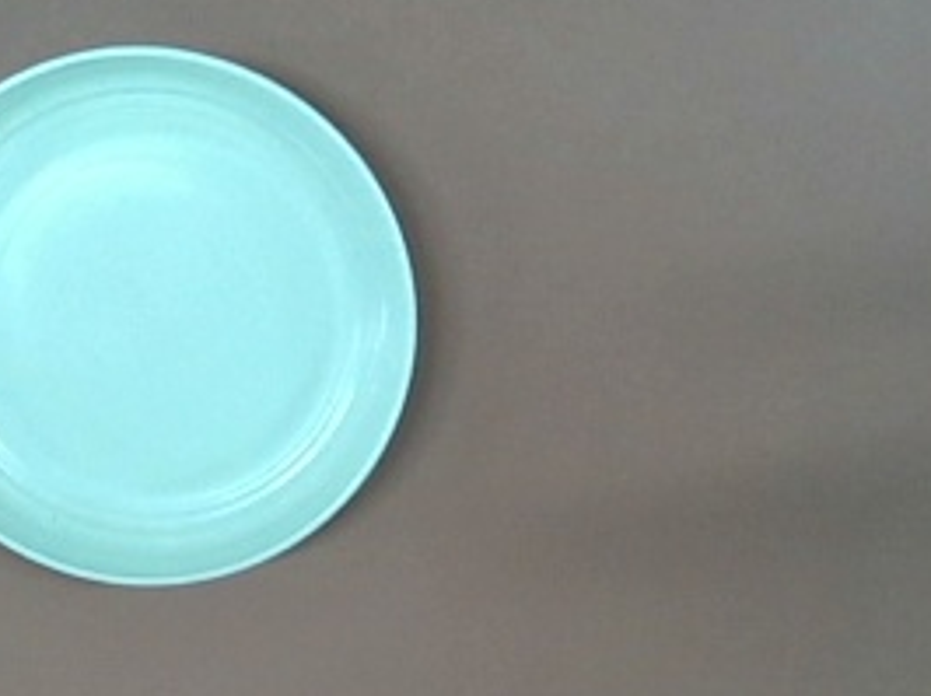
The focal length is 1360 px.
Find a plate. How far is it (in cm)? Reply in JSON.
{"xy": [145, 281], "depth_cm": 51.1}
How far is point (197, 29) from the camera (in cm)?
49.2
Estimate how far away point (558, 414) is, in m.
0.523
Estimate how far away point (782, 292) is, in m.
0.510
